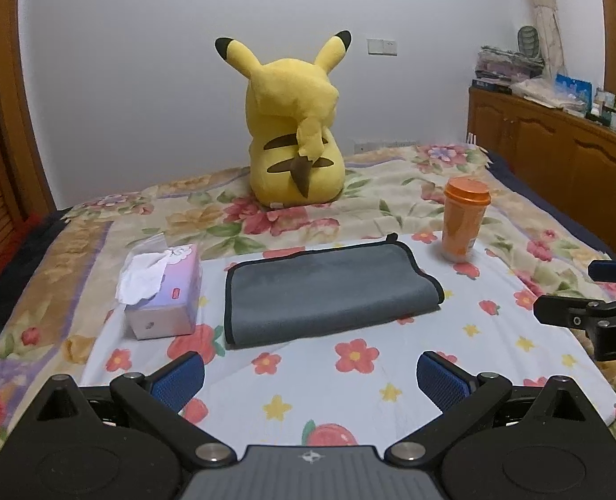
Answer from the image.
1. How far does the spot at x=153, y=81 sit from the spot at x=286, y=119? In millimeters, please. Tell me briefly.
The Euclidean distance from the spot at x=286, y=119 to the spot at x=153, y=81 measures 1182 millimeters.
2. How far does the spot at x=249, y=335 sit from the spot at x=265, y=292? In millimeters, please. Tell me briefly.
The Euclidean distance from the spot at x=265, y=292 to the spot at x=249, y=335 measures 92 millimeters.
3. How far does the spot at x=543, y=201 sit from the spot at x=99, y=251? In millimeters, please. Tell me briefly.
The Euclidean distance from the spot at x=99, y=251 to the spot at x=543, y=201 measures 1249 millimeters.
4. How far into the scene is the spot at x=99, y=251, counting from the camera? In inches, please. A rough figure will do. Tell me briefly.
From where the picture was taken, the spot at x=99, y=251 is about 26 inches away.
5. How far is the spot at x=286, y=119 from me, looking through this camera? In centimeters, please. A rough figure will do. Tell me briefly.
The z-distance from the camera to the spot at x=286, y=119 is 72 centimeters.
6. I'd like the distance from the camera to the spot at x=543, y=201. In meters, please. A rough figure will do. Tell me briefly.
The spot at x=543, y=201 has a depth from the camera of 0.85 meters.
